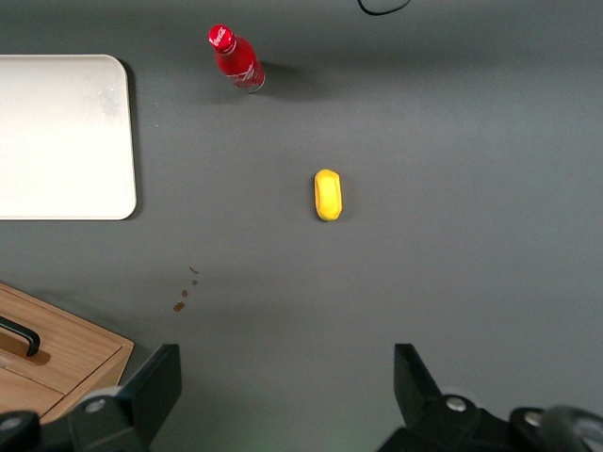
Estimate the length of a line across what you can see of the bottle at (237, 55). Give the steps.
Real size ≈ 4.9 cm
Opposite edges: (222, 71), (249, 44)
Size in pixels = √((249 - 222)² + (71 - 44)²) = 38 px
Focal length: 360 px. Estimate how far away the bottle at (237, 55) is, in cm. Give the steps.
Depth = focal length · real size / size in pixels = 360 · 4.9 / 38 = 46.4 cm
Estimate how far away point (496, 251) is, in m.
0.63
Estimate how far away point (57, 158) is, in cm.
60.6
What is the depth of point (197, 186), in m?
0.61
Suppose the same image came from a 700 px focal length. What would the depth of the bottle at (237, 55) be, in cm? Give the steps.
Depth = focal length · real size / size in pixels = 700 · 4.9 / 38 = 90.3 cm
